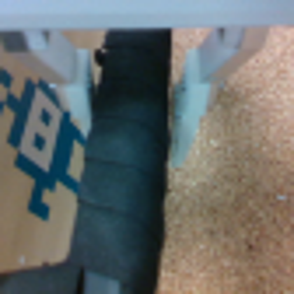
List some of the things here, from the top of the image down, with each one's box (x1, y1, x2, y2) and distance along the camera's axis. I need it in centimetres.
1. black segmented tube: [70, 32, 172, 294], 11.1 cm
2. wooden board: [0, 49, 84, 273], 19.7 cm

